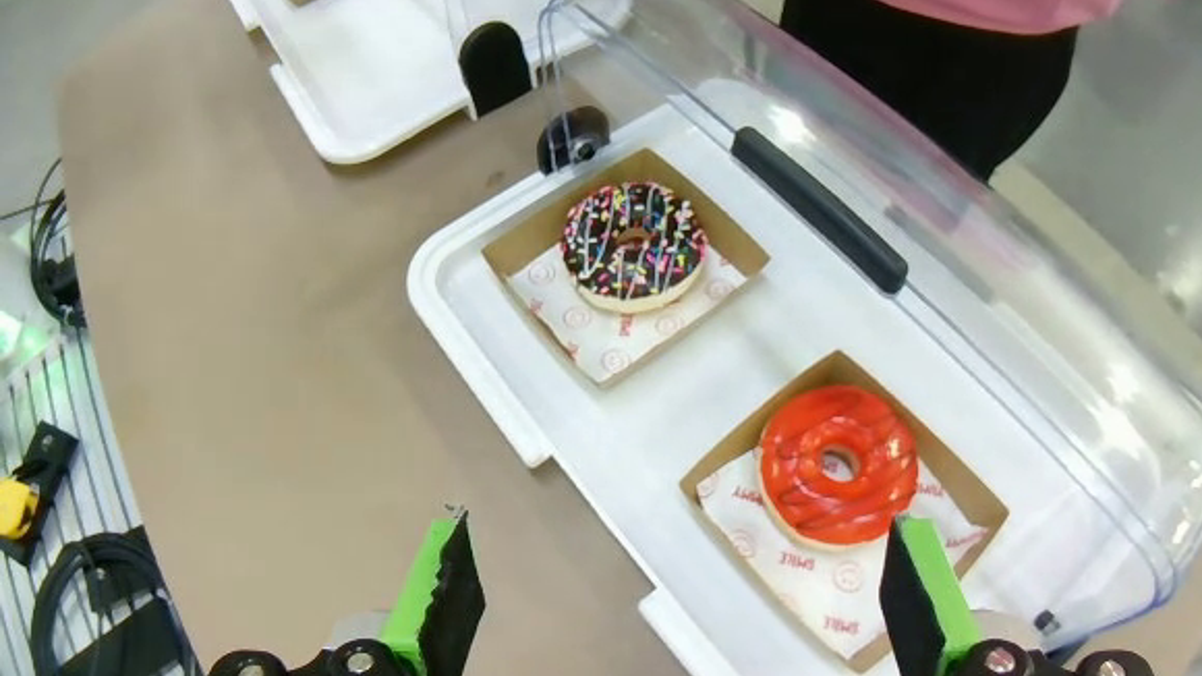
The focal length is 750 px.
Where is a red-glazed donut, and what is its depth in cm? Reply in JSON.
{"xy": [850, 424], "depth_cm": 40.8}
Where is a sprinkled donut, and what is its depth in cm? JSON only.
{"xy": [633, 239], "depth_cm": 47.7}
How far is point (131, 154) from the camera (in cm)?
59.3
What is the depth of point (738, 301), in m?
0.492
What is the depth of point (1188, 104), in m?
1.895
